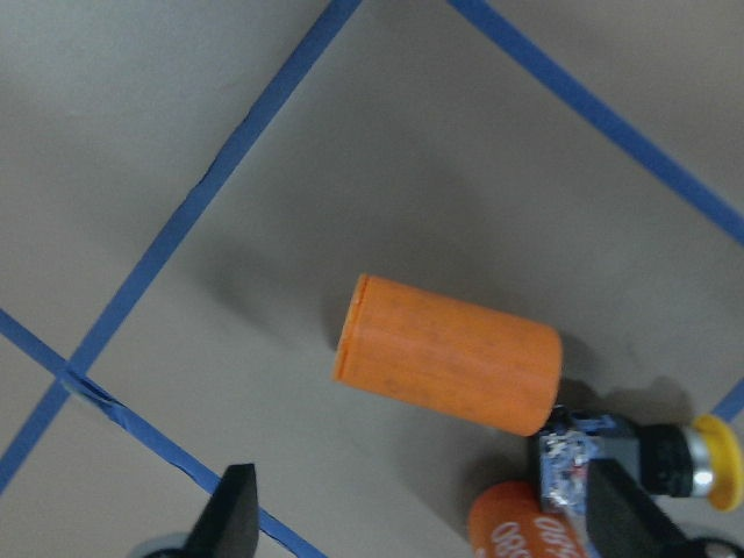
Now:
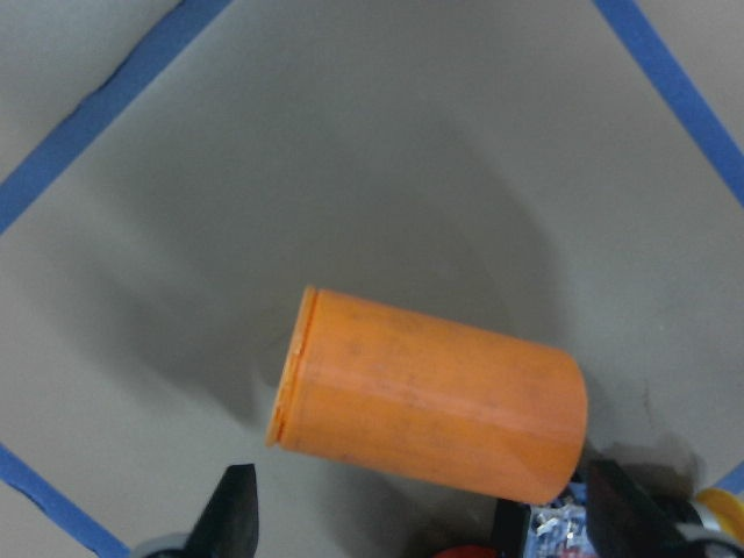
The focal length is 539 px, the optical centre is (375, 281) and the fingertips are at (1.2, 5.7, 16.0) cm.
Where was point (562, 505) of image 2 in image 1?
[565, 432]
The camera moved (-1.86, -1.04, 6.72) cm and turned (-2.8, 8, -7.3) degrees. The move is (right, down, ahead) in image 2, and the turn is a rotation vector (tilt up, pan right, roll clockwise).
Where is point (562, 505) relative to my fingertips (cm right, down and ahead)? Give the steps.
In image 1: (565, 432)
Lens distortion: small
Corrected for the turn = (565, 432) rotated by (2.8, -8, 7.3) degrees = (464, 416)
Shift in x = 464 − 562 = -98 px
Pixels from centre = 464 − 375 = 89 px
Depth = (focal length × move right − pixels from centre × move ahead) / shift = (539 × (-1.86) − 89 × 6.72) / (-98) = (-1002.54 − 598.08) / (-98) = -1600.62 / (-98) = 16.3 cm
Right of the camera = (x − centre x) × depth / focal length = (562 − 375) × 16.3 / 539 = 5.7 cm
Down from the camera = (y − centre y) × depth / focal length = (505 − 281) × 16.3 / 539 = 6.8 cm
From the fingertips = (right, down, depth) − fingertips = (5.7, 6.8, 16.3) − (1.2, 5.7, 16.0) = (4.5, 1.1, 0.3) cm
Between the fingers? maybe
